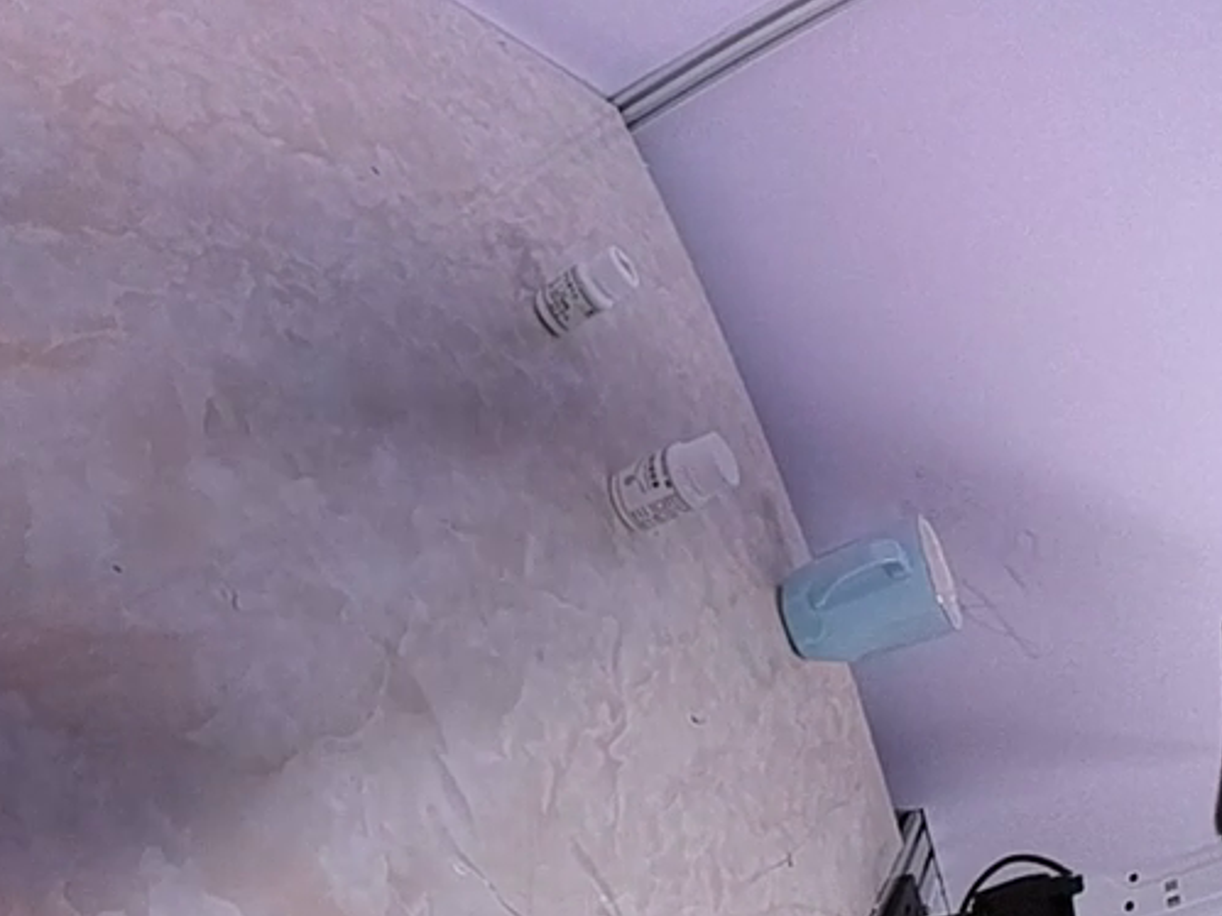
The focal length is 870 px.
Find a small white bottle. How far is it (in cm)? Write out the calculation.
Position in the image: (593, 285)
Edges: (540, 315), (630, 265)
Span in pixels = √((630 − 540)² + (315 − 265)²) = 103 px
Actual span ≈ 5.4 cm
Distance from the camera = focal length × actual span ÷ span in pixels = 870 × 5.4 ÷ 103 = 45.6 cm
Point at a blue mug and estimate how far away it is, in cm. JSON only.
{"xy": [875, 596], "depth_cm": 51.8}
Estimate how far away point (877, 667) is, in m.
0.732
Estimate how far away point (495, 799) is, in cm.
29.4
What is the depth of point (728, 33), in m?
0.694
